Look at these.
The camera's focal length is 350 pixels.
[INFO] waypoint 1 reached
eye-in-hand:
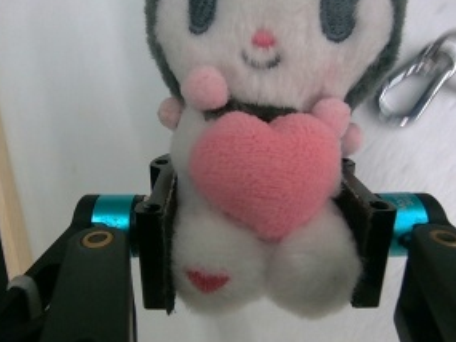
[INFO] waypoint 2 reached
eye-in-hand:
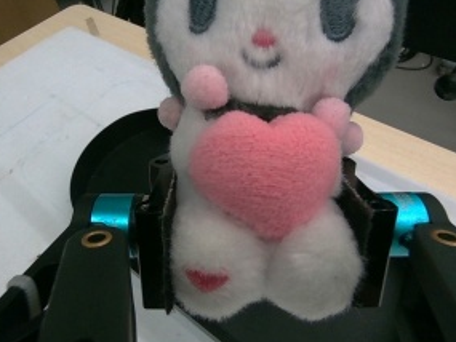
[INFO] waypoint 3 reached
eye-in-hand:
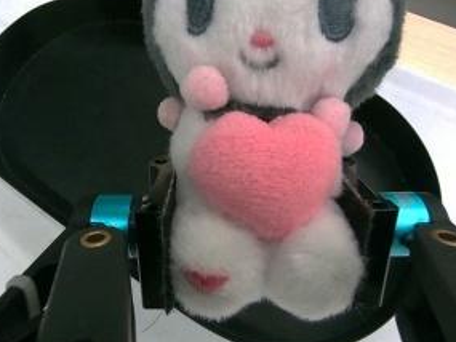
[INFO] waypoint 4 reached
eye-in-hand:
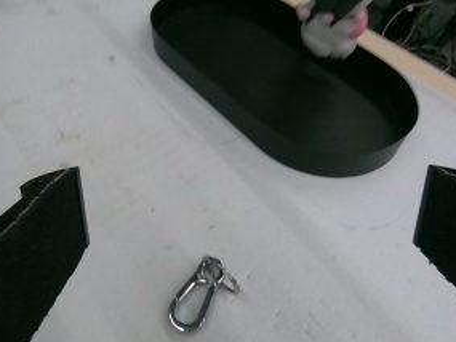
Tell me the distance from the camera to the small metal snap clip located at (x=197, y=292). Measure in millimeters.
215 millimeters
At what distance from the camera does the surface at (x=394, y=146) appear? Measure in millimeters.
271 millimeters
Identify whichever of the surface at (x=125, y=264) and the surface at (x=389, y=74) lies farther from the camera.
The surface at (x=389, y=74)
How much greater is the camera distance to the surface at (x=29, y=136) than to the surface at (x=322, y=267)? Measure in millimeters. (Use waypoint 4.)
50 millimeters
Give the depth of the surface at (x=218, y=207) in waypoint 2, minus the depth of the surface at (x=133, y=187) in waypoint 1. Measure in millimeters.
-82 millimeters
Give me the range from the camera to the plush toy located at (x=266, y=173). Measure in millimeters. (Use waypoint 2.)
67 millimeters
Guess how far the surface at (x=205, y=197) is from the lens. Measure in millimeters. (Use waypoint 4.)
261 millimeters
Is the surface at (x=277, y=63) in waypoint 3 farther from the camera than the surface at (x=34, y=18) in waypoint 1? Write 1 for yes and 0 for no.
0
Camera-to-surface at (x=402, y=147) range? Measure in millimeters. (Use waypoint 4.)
308 millimeters
